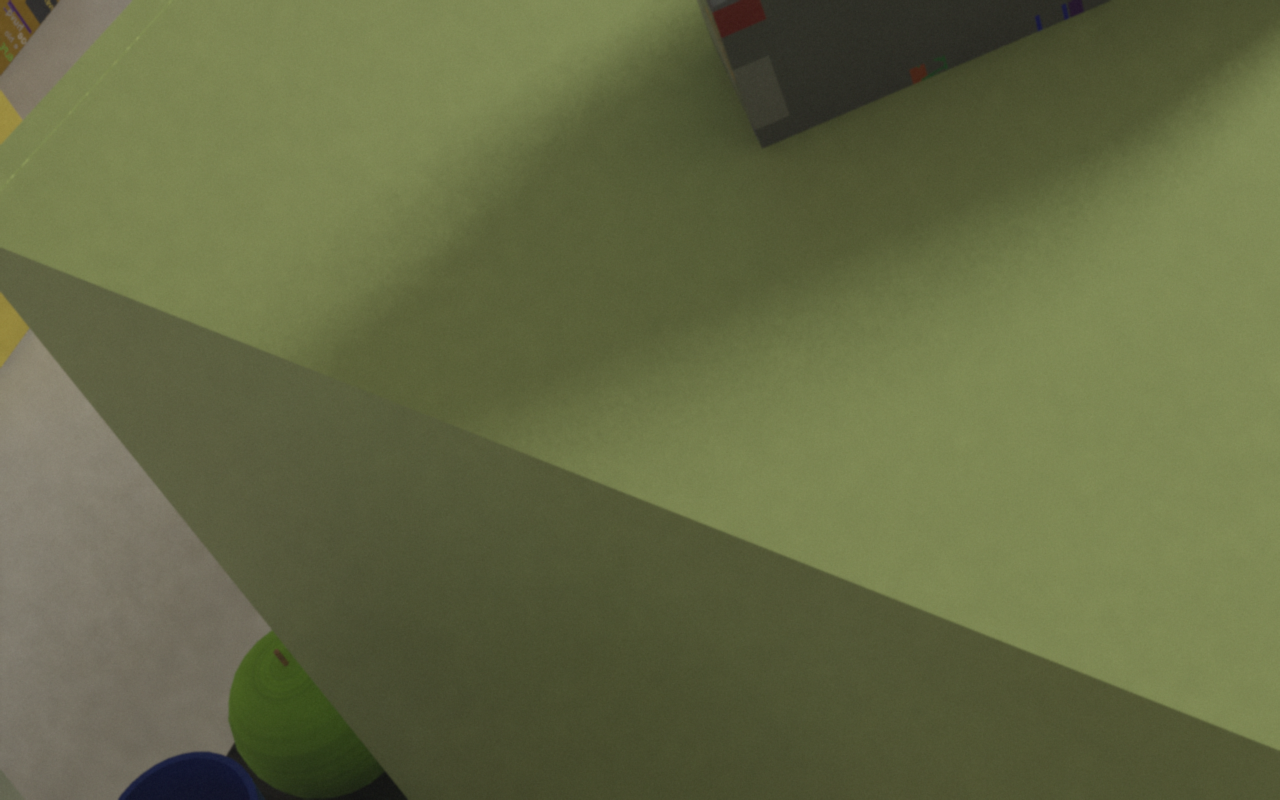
What distance separates the surface at <472, 339> from the camera? (in centimeters) Answer: The camera is 51.8cm from the surface at <472, 339>.
please estimate depth for the surface at <328, 747>
(in centimeters) Answer: About 93.1cm.
distance camera the surface at <856, 490>
(in centimeters) Answer: 46.0cm, roughly.
